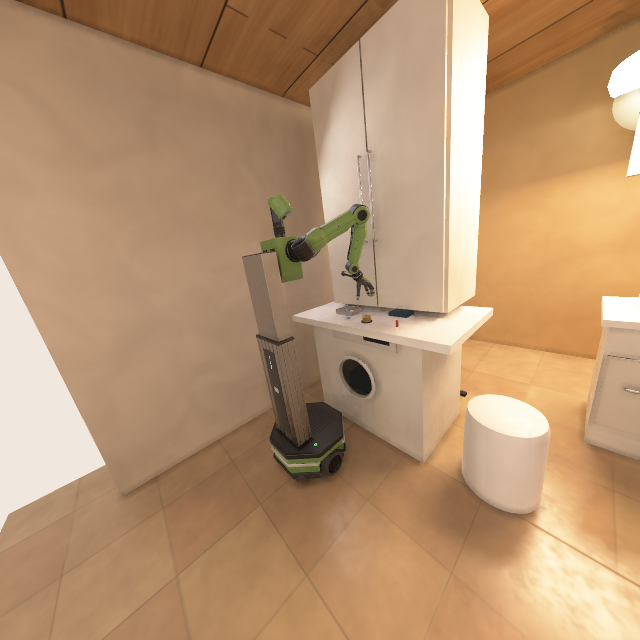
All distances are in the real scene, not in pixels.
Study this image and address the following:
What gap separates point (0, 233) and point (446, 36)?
2.307 meters

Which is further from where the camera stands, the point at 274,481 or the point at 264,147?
the point at 264,147

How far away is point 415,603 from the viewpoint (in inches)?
36.48

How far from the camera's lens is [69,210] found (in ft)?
4.124

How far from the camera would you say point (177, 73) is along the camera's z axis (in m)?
1.488

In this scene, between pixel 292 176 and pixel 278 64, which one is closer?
pixel 278 64

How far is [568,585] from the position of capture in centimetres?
91.7

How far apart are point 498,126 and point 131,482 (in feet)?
14.629

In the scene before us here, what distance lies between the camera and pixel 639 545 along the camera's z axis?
0.997 meters

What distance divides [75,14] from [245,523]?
110.40 inches

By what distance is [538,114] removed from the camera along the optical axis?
7.003 ft

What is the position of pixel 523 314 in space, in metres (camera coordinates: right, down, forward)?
(2.318, -0.063, 2.628)

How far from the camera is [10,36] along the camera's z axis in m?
1.073

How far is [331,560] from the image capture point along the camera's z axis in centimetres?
109.2

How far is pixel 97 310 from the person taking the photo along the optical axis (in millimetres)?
1377

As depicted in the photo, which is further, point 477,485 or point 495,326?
point 495,326

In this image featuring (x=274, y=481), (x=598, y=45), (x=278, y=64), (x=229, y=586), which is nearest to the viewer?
(x=229, y=586)

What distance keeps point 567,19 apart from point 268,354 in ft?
10.057

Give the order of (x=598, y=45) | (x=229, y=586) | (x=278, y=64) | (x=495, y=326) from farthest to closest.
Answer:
(x=495, y=326), (x=598, y=45), (x=278, y=64), (x=229, y=586)

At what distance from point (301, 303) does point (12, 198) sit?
1854mm

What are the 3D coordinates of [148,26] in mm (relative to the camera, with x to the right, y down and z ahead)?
(-939, -1607, 1263)

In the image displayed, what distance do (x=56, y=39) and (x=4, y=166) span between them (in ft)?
2.304

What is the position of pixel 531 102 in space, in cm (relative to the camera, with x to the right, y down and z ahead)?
(196.7, -202.3, 214.5)
